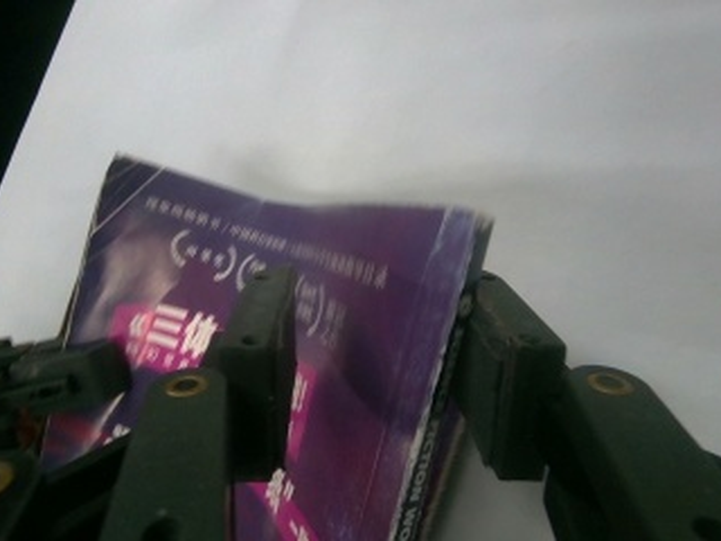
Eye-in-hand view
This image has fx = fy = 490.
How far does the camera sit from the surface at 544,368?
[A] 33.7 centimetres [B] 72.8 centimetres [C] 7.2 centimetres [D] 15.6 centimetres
C

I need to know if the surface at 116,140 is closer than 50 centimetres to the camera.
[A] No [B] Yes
B

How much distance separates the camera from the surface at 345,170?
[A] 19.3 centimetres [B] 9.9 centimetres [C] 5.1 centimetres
A

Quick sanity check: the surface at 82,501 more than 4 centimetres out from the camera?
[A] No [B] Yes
B

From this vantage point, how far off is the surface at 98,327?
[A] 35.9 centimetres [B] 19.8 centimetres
B

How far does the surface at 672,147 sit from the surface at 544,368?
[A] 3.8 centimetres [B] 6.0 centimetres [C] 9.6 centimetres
C

